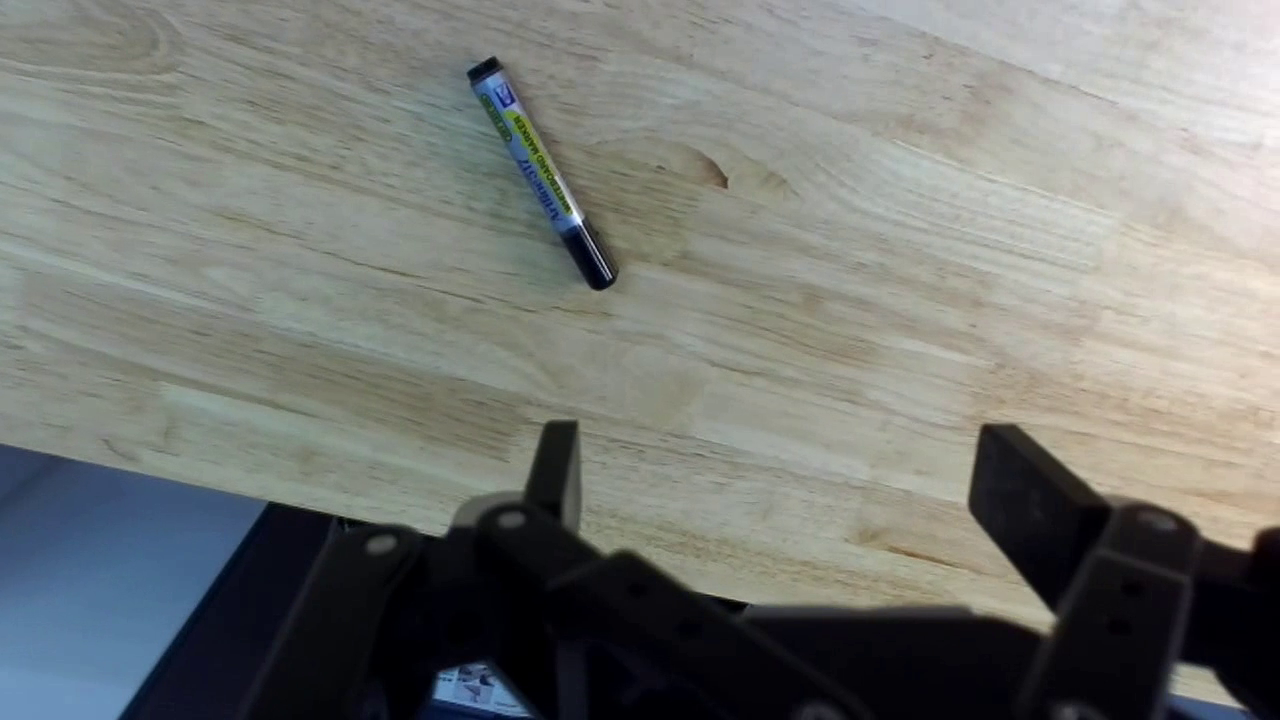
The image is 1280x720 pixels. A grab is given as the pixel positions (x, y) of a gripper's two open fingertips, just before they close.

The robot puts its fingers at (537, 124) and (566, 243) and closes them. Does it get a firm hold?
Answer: No

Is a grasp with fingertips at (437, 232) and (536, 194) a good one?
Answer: No

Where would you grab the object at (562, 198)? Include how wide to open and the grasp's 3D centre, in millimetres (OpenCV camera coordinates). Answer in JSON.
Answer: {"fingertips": [[517, 196], [581, 162]], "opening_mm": 38, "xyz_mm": [-50, -97, 385]}

